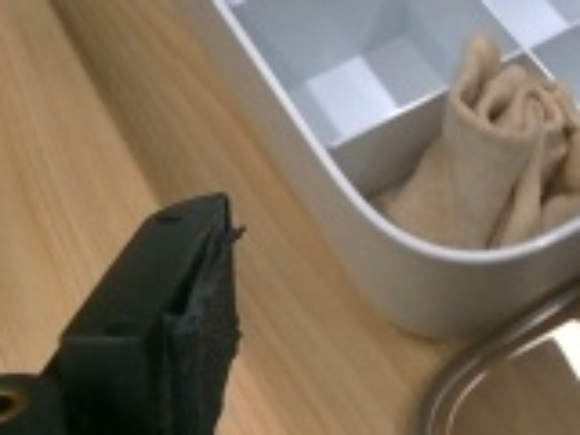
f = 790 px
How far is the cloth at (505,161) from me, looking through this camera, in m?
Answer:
around 0.201 meters
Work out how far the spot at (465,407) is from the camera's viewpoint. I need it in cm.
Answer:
around 24.4 centimeters
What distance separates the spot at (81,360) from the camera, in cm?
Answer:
around 7.0 centimeters
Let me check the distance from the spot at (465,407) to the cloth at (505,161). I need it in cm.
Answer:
around 8.5 centimeters
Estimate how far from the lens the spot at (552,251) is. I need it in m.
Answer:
around 0.194 meters
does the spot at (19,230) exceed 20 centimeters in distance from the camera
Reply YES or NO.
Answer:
YES
